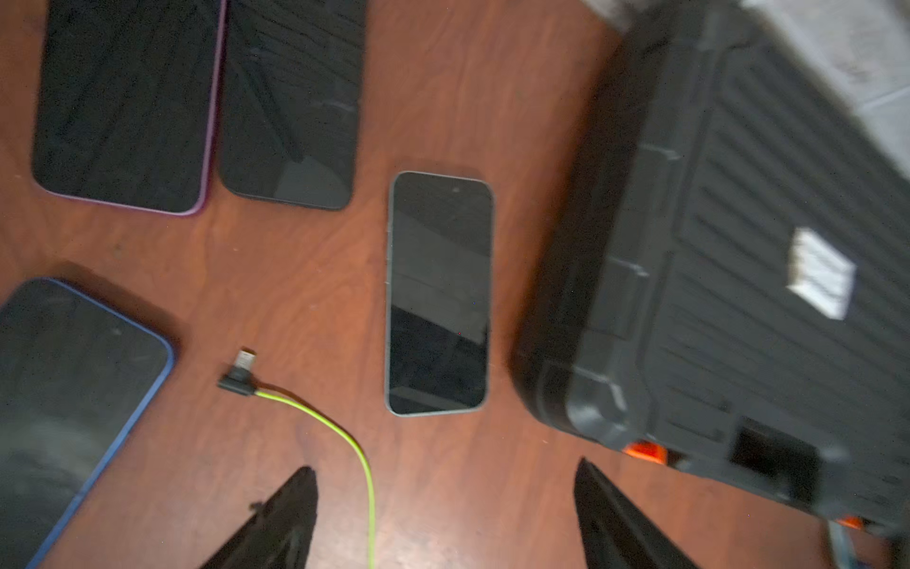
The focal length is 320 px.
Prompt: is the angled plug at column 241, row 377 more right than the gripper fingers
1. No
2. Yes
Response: 1.

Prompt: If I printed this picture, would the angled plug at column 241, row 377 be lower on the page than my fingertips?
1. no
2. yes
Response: 1.

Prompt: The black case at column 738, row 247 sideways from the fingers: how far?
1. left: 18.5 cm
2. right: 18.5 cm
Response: 2.

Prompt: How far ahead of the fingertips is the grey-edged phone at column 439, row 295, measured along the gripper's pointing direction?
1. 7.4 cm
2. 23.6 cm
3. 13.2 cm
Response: 3.

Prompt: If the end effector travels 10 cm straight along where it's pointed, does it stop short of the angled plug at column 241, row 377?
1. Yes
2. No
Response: 2.

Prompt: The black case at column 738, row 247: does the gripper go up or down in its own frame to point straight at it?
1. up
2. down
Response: 1.

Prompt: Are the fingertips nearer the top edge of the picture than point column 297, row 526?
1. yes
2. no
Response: 1.

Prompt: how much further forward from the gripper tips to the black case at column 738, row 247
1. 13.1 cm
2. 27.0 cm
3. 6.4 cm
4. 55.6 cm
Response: 1.

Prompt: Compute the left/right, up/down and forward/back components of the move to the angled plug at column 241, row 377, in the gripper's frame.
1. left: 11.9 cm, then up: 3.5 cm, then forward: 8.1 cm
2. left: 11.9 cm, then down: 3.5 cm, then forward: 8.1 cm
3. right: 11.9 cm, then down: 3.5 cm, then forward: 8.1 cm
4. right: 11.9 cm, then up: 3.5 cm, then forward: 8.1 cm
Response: 2.

